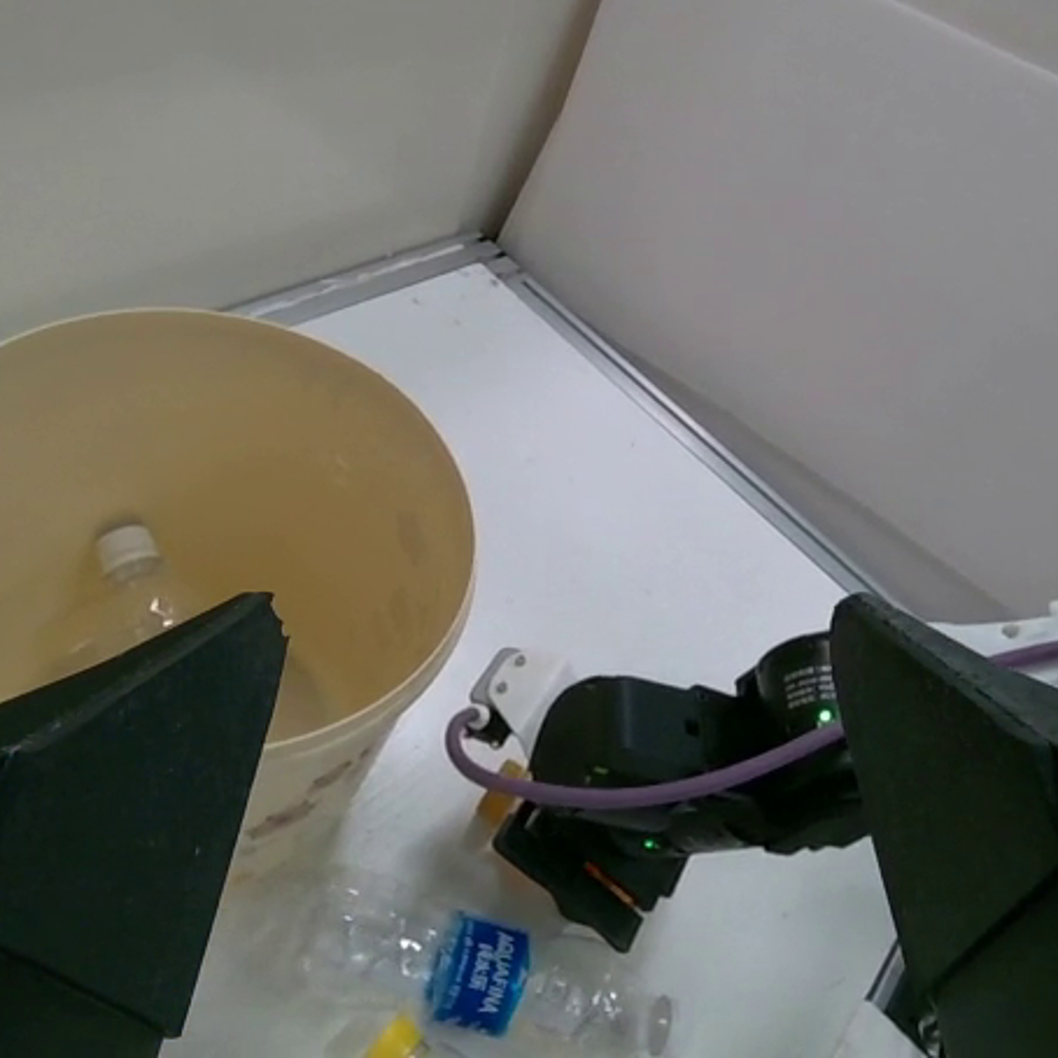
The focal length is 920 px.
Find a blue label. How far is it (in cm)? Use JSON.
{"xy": [476, 986], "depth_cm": 47.7}
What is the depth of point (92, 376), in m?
0.429
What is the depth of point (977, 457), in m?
0.836
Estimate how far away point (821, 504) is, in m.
0.933
